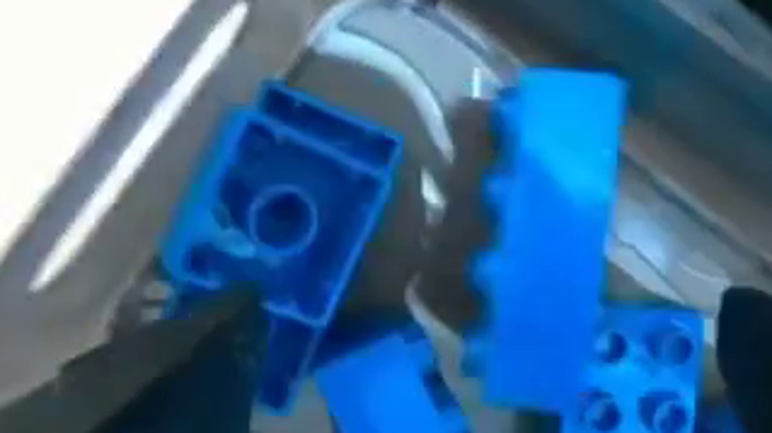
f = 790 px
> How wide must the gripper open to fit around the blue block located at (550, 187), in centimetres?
I'd put it at 2.2 centimetres.
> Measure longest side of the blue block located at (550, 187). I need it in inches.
About 2.7 inches, I think.
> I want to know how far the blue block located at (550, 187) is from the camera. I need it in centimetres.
15.5 centimetres from the camera.
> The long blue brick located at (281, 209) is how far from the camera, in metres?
It's 0.145 metres away.
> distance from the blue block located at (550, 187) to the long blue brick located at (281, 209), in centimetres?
They're about 5.2 centimetres apart.
